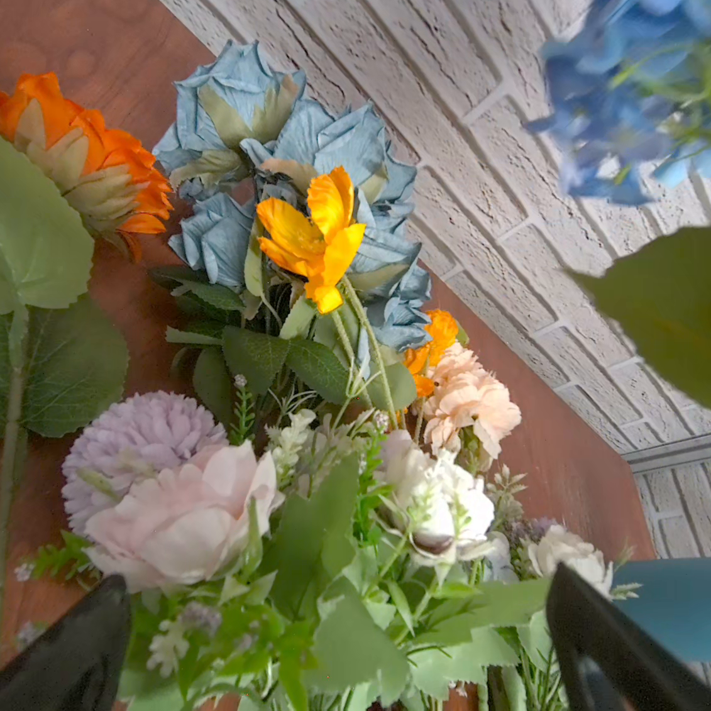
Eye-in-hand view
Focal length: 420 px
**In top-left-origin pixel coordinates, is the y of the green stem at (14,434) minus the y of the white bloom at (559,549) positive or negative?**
negative

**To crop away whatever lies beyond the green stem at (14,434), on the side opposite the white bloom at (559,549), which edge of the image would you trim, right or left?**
left

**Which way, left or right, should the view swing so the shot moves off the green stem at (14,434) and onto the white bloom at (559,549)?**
right

